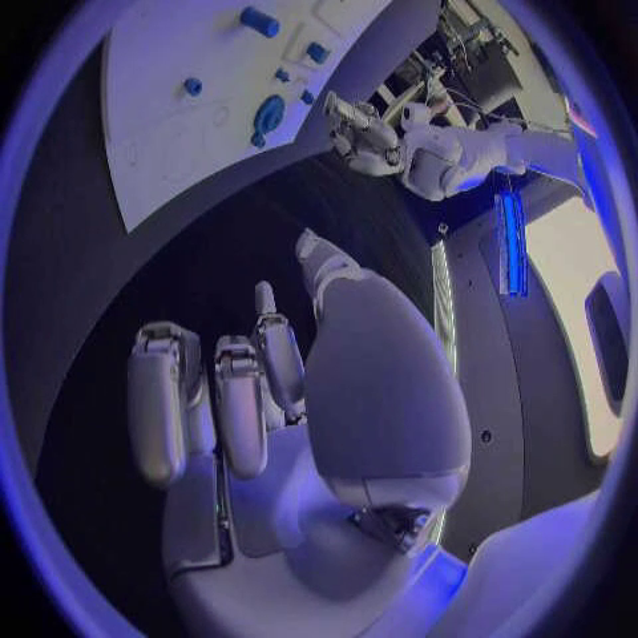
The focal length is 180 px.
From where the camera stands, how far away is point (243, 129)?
0.202 metres

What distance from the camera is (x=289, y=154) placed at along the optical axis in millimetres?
413

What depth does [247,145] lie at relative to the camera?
0.241 meters

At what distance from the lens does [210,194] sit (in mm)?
268

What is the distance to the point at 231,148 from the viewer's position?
0.702 feet

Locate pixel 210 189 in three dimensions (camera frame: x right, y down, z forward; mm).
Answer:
(-184, -185, 257)

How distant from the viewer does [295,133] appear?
33.2 centimetres

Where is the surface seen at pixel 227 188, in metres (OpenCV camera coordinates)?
(-0.173, -0.211, 0.301)

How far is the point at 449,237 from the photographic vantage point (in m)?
2.292

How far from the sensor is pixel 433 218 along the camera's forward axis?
7.703ft

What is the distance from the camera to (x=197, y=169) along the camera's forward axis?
0.609 ft

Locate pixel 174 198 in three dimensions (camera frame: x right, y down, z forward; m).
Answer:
(-0.204, -0.141, 0.193)
